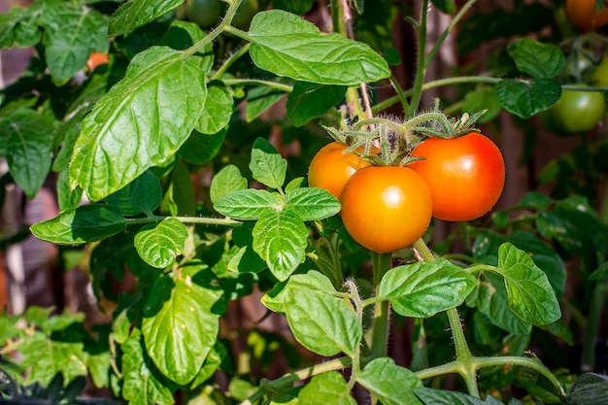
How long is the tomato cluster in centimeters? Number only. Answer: 9.9
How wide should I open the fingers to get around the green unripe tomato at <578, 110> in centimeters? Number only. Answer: 4.4
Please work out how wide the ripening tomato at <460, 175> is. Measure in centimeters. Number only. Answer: 4.9
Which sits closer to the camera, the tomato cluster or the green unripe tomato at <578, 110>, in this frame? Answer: tomato cluster
